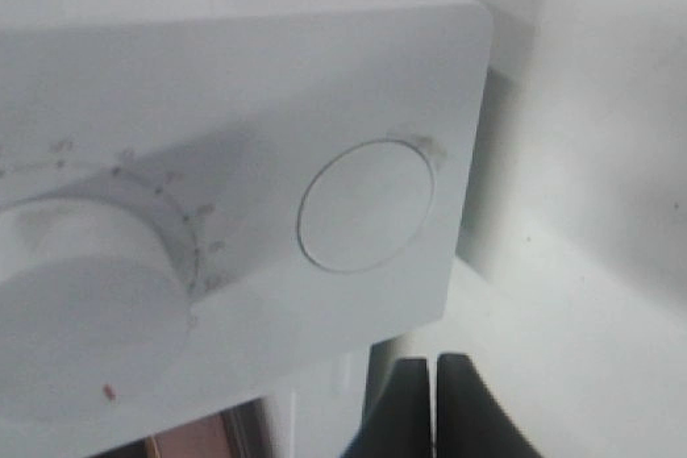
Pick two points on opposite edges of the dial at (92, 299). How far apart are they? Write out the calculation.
Actual size ≈ 3.8 cm
Endpoints: (92, 200), (92, 413)
Size in pixels = 413 − 200 = 213 px
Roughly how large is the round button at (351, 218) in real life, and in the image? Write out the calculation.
Actual size ≈ 3.4 cm
Endpoints: (310, 260), (418, 152)
Size in pixels = √((418 − 310)² + (260 − 152)²) = 153 px
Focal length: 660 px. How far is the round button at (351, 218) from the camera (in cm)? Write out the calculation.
Depth = focal length × actual size ÷ size in pixels = 660 × 3.4 ÷ 153 = 14.7 cm
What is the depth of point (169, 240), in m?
0.124
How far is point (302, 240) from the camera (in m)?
0.142
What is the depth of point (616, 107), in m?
0.141
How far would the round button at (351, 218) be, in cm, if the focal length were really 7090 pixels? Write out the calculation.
Depth = focal length × actual size ÷ size in pixels = 7090 × 3.4 ÷ 153 = 157.6 cm
